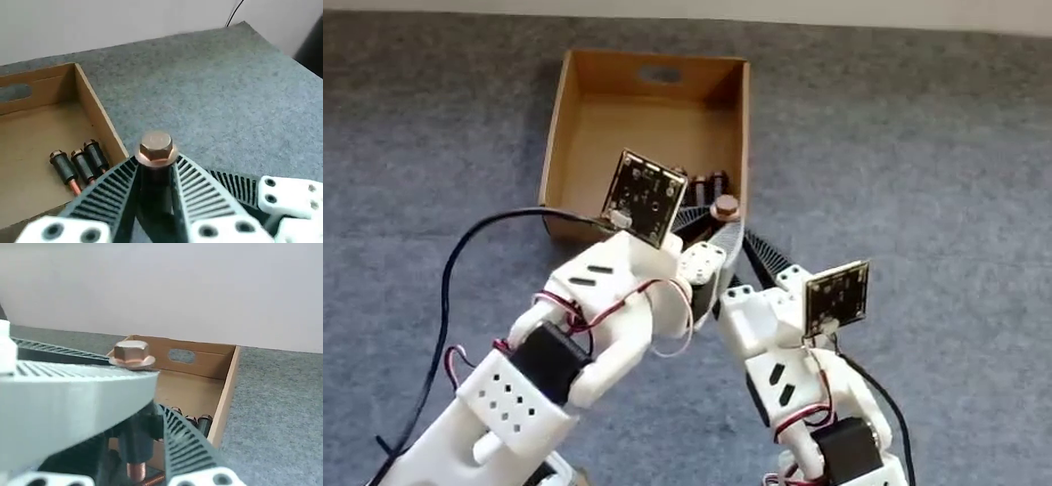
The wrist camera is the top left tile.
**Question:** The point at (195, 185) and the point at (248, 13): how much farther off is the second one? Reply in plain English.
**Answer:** Around 546 millimetres deeper.

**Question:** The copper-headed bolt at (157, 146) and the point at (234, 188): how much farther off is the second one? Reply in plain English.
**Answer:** Around 21 millimetres deeper.

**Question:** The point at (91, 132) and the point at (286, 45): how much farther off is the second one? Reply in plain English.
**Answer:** Around 581 millimetres deeper.

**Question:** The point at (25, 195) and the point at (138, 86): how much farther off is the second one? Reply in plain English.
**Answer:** Around 146 millimetres deeper.

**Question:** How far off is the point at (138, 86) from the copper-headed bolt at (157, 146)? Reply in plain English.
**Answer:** Close to 302 millimetres.

